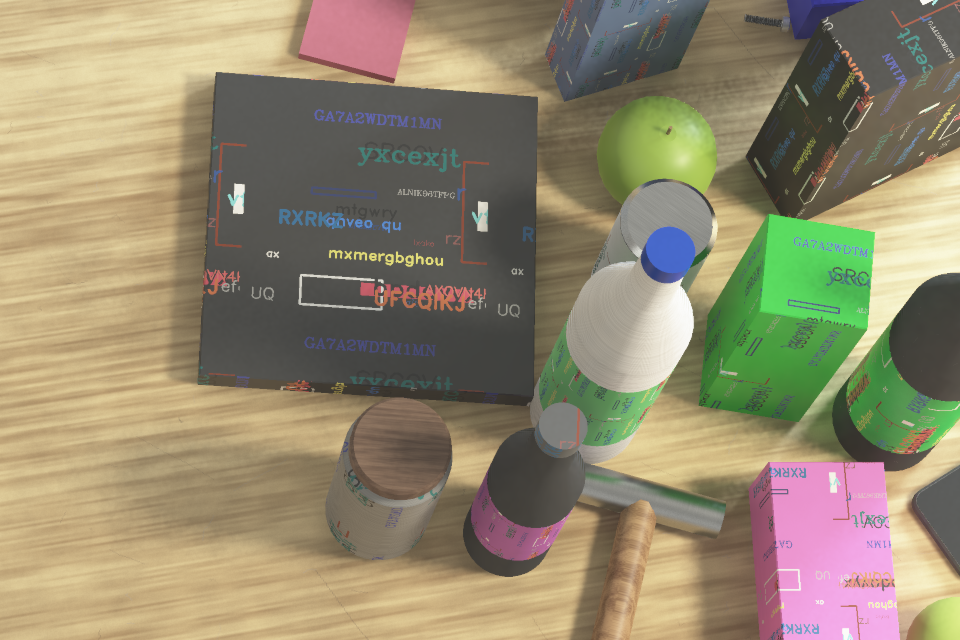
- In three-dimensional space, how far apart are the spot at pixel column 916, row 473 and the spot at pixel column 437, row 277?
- roughly 1.2 ft
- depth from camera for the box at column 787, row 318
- roughly 6.3 ft
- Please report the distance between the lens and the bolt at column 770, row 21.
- roughly 7.2 ft
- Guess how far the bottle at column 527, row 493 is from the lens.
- roughly 6.2 ft
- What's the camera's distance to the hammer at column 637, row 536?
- roughly 6.7 ft
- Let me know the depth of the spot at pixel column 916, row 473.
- roughly 6.9 ft
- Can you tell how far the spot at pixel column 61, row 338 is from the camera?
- roughly 6.7 ft
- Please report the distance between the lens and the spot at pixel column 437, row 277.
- roughly 6.8 ft
